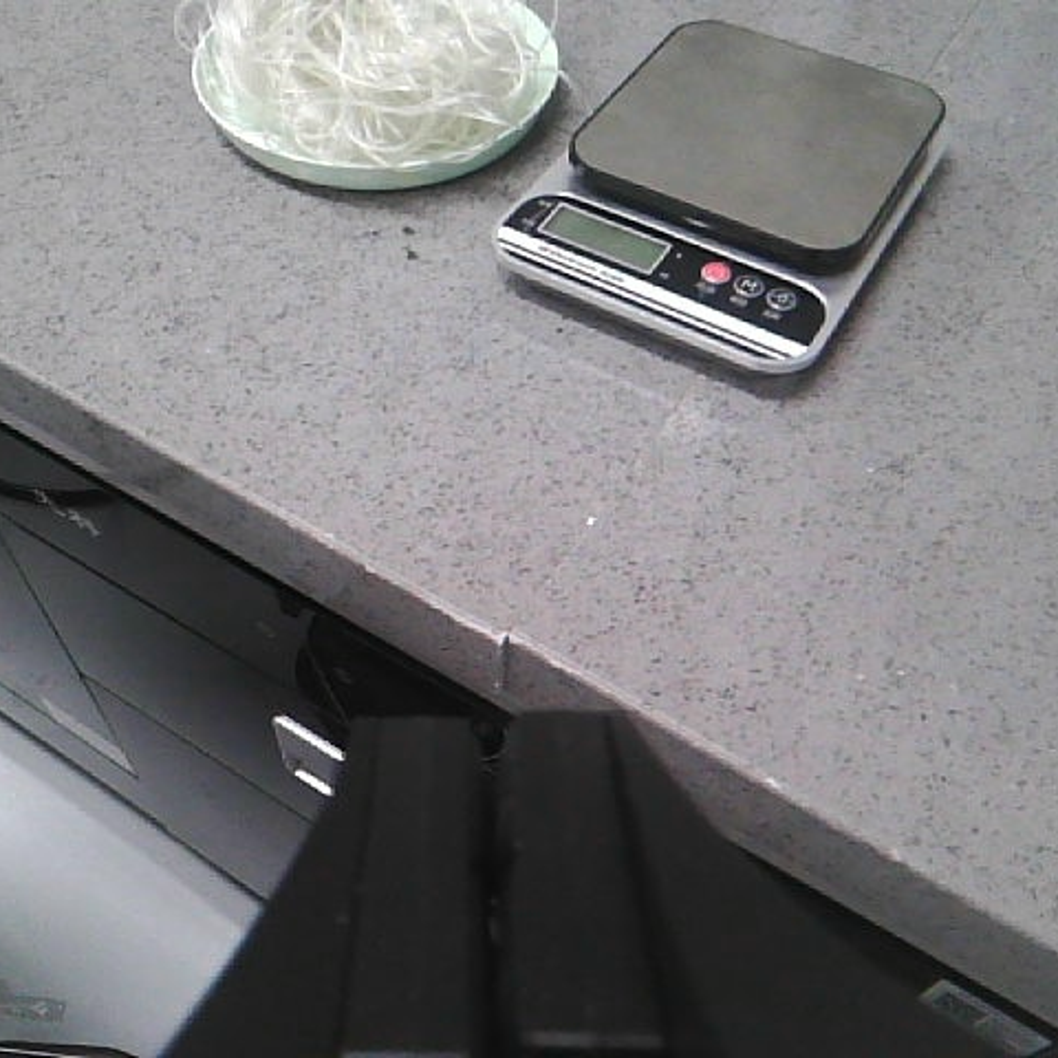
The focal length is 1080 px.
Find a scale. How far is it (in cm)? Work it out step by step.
Location: (726, 203)
Edge pixels: (583, 123), (882, 248)
Size in pixels = sqrt((882 - 583)^2 + (248 - 123)^2) = 324 px
True size ≈ 14.1 cm
Distance from the camera = focal length * true size / size in pixels = 1080 * 14.1 / 324 = 47.0 cm
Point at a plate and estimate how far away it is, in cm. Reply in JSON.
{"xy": [236, 120], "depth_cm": 52.2}
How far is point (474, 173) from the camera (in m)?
0.528
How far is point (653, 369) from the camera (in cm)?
44.9
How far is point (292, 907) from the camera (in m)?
0.079
